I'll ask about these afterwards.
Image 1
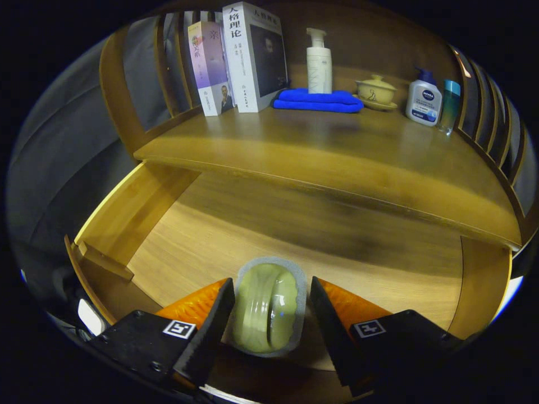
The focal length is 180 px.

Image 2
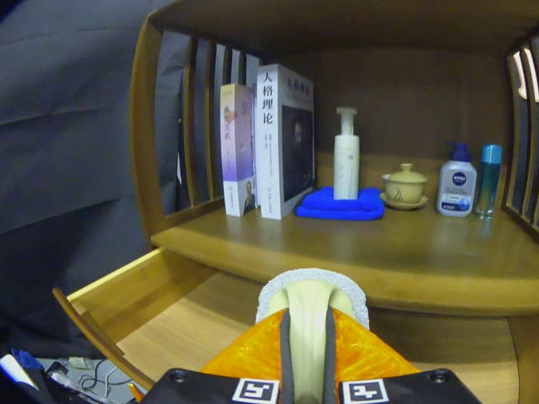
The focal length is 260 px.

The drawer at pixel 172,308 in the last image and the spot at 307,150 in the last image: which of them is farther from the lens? My answer is the spot at 307,150 in the last image.
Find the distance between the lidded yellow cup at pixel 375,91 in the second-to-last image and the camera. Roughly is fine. Roughly 8 inches.
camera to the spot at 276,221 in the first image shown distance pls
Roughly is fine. It's roughly 9 inches from the lens.
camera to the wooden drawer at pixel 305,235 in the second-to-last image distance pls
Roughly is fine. The camera is 8 inches from the wooden drawer at pixel 305,235 in the second-to-last image.
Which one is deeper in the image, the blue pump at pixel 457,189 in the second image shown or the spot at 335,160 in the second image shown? Farther: the spot at 335,160 in the second image shown
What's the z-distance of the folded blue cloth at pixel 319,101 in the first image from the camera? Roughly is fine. It's roughly 9 inches from the lens.
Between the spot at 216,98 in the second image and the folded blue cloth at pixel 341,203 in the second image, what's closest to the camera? The folded blue cloth at pixel 341,203 in the second image is closer to the camera.
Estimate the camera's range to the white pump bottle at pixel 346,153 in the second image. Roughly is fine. The camera is 16 inches from the white pump bottle at pixel 346,153 in the second image.
